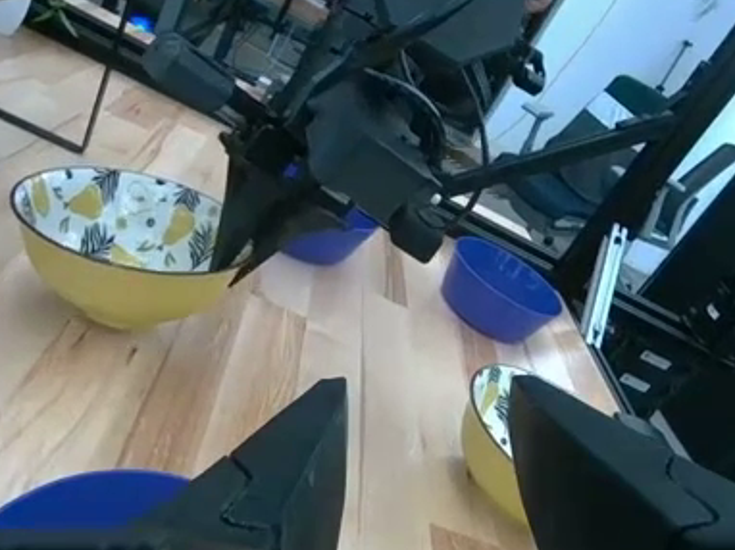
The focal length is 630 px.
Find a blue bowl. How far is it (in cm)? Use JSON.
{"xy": [491, 300], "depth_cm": 55.8}
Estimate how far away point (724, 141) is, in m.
3.285
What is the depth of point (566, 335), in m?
0.682
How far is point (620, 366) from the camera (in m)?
0.830
